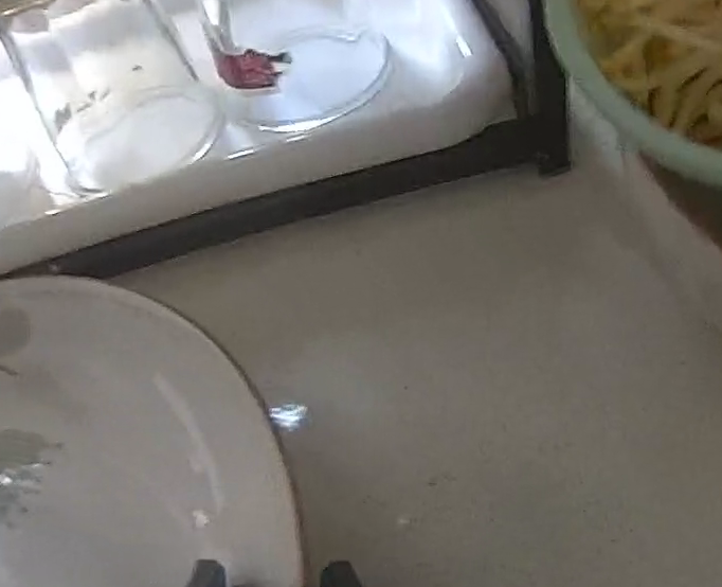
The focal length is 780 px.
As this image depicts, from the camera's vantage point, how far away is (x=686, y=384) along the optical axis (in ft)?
0.645

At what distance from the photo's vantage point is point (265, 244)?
0.834 feet

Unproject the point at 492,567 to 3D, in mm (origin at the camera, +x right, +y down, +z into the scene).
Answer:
(33, 64, 178)

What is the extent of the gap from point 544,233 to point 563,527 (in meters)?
0.092

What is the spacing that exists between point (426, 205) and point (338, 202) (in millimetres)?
28

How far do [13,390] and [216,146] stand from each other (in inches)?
4.20

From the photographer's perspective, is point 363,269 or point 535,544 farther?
point 363,269

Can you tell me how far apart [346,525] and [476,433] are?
0.041 metres

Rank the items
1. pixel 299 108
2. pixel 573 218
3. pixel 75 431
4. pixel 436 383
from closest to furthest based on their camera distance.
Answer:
pixel 75 431
pixel 436 383
pixel 573 218
pixel 299 108

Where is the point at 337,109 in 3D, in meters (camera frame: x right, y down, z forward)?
(-0.007, -0.060, 0.252)

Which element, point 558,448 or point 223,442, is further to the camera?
point 558,448

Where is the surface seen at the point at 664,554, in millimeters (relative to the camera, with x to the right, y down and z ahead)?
(74, 60, 171)

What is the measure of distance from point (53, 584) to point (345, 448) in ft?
0.276

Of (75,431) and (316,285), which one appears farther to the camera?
(316,285)

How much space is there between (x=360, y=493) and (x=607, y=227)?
11.0 cm

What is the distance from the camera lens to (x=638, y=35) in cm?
13.3

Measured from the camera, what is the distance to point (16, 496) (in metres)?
0.189

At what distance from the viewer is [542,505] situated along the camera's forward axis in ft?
0.606

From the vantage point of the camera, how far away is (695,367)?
7.82 inches

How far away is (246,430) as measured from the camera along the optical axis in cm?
15.9

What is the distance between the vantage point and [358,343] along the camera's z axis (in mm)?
224

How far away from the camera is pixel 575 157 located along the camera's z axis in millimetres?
252

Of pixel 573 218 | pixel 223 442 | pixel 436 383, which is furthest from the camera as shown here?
pixel 573 218
